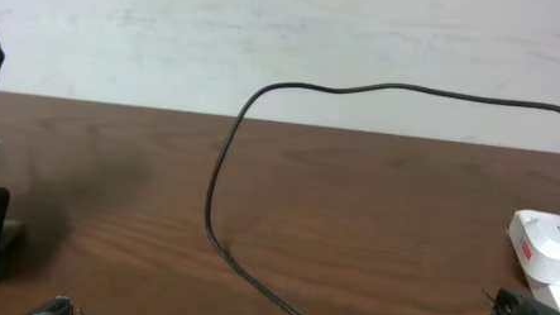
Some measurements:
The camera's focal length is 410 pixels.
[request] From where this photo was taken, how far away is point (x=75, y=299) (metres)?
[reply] 0.310 metres
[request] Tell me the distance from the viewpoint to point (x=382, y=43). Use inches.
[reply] 21.0 inches
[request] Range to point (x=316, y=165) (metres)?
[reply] 0.503 metres
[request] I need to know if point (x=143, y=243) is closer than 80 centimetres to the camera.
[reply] Yes
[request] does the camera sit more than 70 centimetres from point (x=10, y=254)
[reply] No
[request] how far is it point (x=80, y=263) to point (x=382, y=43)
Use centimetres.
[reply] 42.7 centimetres
